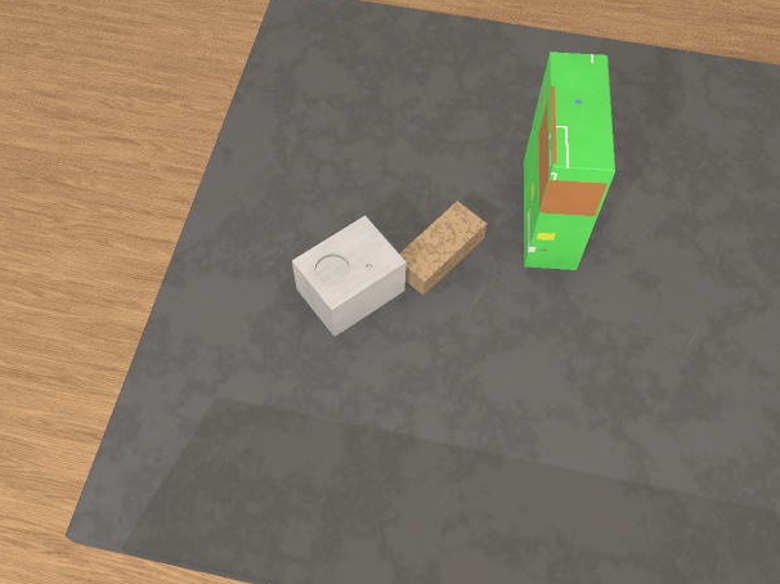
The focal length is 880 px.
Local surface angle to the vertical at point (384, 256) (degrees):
90 degrees
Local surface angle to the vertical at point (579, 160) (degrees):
90 degrees
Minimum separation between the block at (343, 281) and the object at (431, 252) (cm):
0.5 cm
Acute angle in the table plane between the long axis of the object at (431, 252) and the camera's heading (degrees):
42 degrees
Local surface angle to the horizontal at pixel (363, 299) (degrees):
90 degrees
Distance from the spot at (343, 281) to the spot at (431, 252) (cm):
9.7 cm
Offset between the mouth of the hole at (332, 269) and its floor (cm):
0.4 cm
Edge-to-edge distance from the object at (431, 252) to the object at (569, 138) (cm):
3.9 cm
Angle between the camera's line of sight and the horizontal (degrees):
62 degrees
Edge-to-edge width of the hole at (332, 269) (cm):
3.1 cm
